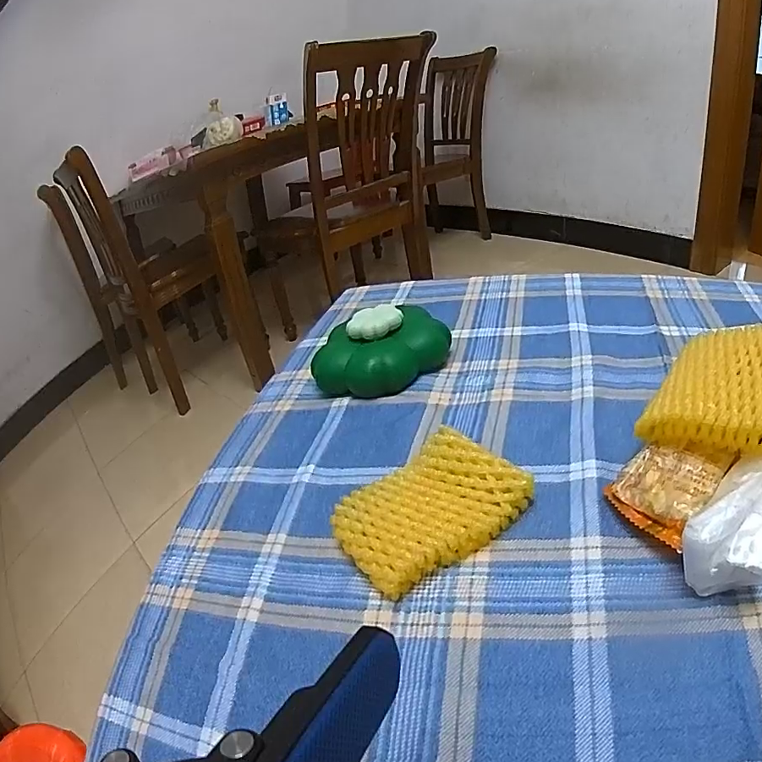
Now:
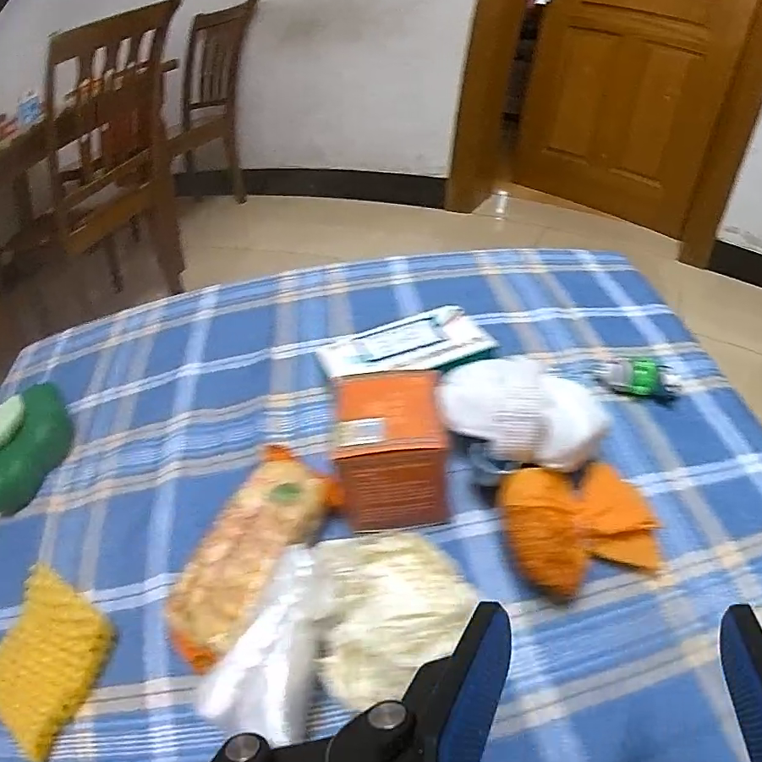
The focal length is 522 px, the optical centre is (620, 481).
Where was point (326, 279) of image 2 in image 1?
[685, 287]
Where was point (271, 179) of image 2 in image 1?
[516, 222]
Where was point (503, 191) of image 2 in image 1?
[741, 260]
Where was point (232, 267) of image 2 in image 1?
hidden
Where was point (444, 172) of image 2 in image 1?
[689, 234]
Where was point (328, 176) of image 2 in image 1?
[574, 226]
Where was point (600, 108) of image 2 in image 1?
out of view
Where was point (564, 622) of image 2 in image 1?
out of view
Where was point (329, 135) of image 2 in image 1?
[575, 188]
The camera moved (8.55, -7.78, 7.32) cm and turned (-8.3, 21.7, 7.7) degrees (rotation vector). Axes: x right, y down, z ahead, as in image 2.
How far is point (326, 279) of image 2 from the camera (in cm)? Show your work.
Same point in image 1: (685, 287)
Lens distortion: too large to triangulate
Depth by eye ≈ 31.2 cm
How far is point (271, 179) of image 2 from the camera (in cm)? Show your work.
Same point in image 1: (516, 222)
Lens distortion: too large to triangulate
Depth by eye ≈ 152.1 cm
